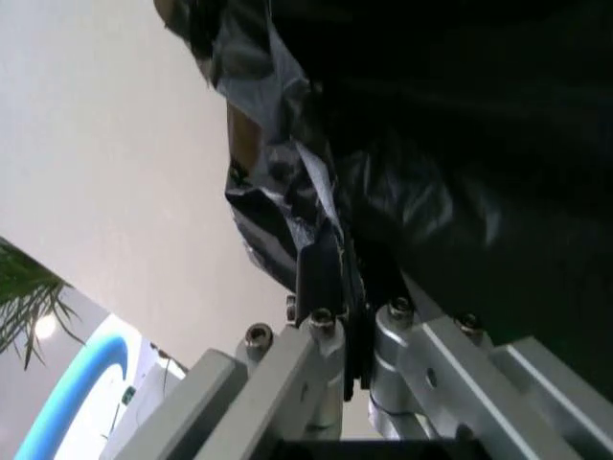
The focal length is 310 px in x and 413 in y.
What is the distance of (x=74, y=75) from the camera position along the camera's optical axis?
1.070ft

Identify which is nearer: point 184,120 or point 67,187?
point 184,120

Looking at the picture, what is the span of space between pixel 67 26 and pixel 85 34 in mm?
22

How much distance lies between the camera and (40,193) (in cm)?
48.9

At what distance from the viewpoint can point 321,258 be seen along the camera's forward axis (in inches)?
4.65

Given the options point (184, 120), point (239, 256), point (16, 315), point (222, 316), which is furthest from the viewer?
point (16, 315)

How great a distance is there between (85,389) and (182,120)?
407.9 cm

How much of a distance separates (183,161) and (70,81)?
0.14 metres

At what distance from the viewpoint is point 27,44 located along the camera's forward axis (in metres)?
0.33

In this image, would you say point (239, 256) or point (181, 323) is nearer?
point (239, 256)

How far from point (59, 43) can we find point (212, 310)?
0.997 feet

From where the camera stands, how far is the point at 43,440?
9.836ft

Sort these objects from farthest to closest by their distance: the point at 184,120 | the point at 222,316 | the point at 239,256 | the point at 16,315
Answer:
the point at 16,315 → the point at 222,316 → the point at 239,256 → the point at 184,120

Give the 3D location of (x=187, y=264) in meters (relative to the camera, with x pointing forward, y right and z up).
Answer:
(0.431, -0.162, -0.035)

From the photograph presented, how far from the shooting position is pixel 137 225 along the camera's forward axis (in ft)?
1.41

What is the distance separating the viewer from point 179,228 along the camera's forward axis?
393 mm

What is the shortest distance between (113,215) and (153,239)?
0.218 feet

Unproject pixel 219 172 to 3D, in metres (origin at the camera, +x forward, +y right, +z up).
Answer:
(0.314, -0.085, 0.044)

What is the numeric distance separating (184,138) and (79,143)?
0.18m

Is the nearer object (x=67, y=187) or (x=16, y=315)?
(x=67, y=187)

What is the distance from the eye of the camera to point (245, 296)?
0.42 meters

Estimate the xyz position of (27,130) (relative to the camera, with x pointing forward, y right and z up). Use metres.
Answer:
(0.415, -0.373, 0.101)

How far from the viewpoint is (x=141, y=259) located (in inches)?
18.74
